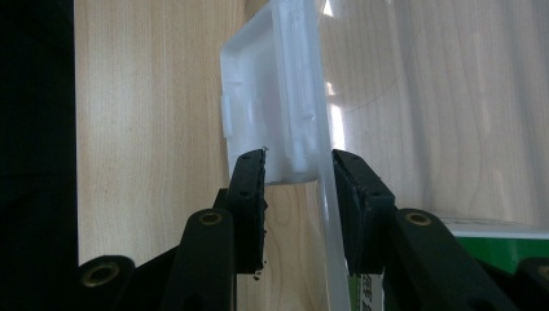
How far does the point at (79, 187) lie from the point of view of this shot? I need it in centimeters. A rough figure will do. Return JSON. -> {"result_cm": 18}
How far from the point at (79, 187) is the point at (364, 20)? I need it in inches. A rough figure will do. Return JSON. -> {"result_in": 9}
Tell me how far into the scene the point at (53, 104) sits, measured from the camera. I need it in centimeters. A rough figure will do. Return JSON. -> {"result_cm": 22}
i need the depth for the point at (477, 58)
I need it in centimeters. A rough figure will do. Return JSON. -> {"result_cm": 19}
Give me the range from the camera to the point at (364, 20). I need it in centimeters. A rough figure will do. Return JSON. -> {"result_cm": 19}
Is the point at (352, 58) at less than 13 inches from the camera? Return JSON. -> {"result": true}
